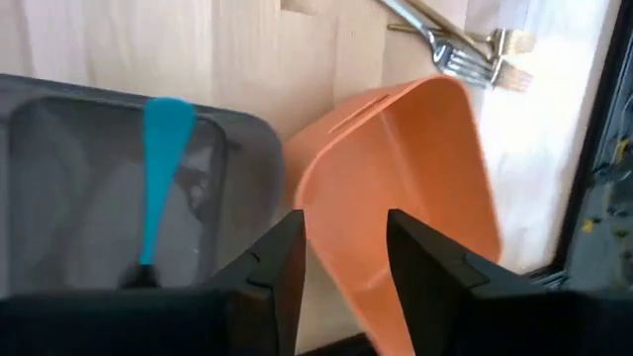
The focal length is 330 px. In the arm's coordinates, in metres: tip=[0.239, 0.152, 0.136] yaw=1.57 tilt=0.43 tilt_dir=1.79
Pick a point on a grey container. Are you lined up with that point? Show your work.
Grey container: pixel (89, 169)
Spot straight below the gripper: (278, 179)
Error right in the image ~ -0.099 m
Error up in the image ~ -0.001 m
Image right, in the arm's axes = (cos(yaw), sin(yaw)) = (cos(1.57), sin(1.57)) = (0.001, 1.000)
Image up, in the arm's axes = (-sin(yaw), cos(yaw)) = (-1.000, 0.001)
Move = error right * image right + error up * image up = -0.099 * (0.001, 1.000) + (-0.001) * (-1.000, 0.001) = (0.001, -0.099) m
Goal = tip + move = (0.239, 0.152) + (0.001, -0.099) = (0.240, 0.053) m
Distance to move = sqrt(0.001**2 + (-0.099)**2) = 0.099 m
Lined up (within 0.02 m)? 0.099 >= 0.02, so no
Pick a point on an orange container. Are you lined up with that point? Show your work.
Orange container: pixel (415, 188)
Spot straight below the gripper: (278, 179)
Error right in the image ~ 0.163 m
Error up in the image ~ -0.048 m
Image right, in the arm's axes = (cos(yaw), sin(yaw)) = (cos(1.57), sin(1.57)) = (0.001, 1.000)
Image up, in the arm's axes = (-sin(yaw), cos(yaw)) = (-1.000, 0.001)
Move = error right * image right + error up * image up = 0.163 * (0.001, 1.000) + (-0.048) * (-1.000, 0.001) = (0.048, 0.163) m
Goal = tip + move = (0.239, 0.152) + (0.048, 0.163) = (0.287, 0.315) m
Distance to move = sqrt(0.048**2 + 0.163**2) = 0.170 m
Lined up (within 0.02 m)? 0.170 >= 0.02, so no
